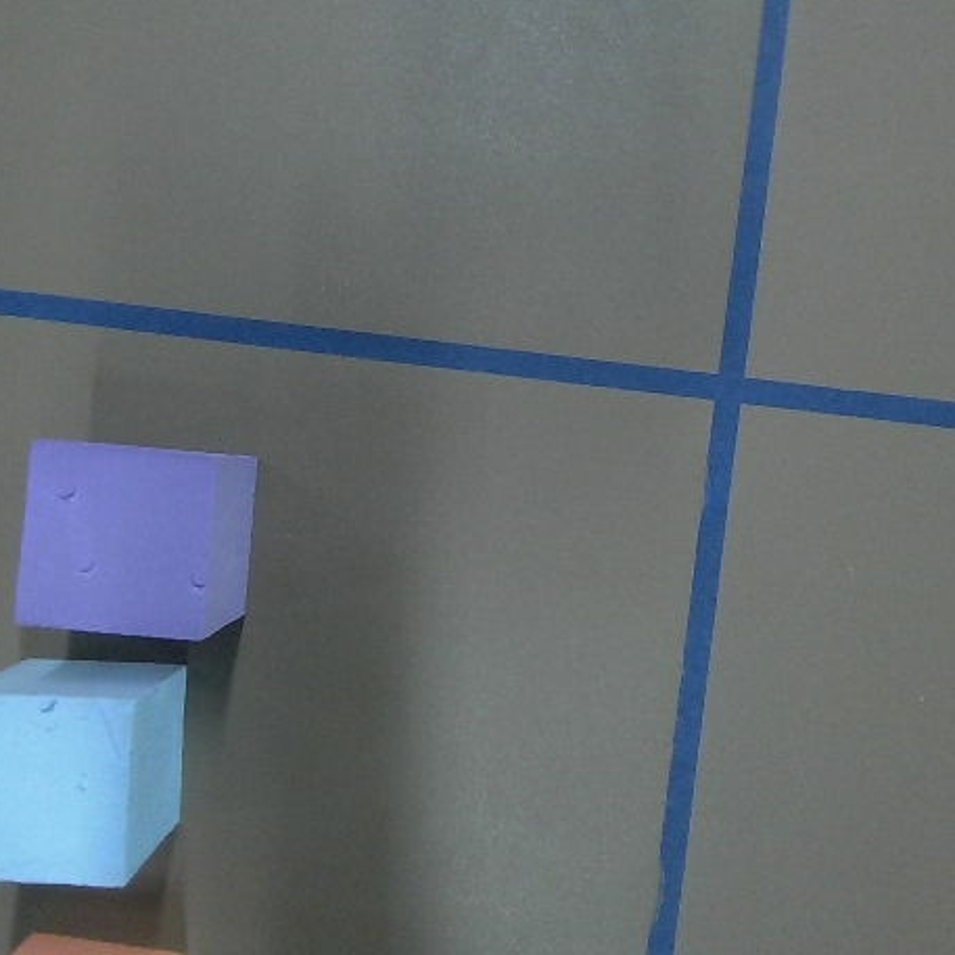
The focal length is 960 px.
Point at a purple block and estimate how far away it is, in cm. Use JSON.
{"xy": [136, 531], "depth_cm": 30.8}
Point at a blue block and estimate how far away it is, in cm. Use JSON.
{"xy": [63, 776], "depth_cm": 30.8}
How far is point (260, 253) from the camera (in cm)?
37.0
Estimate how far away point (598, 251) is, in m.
0.37
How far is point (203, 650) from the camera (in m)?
0.37
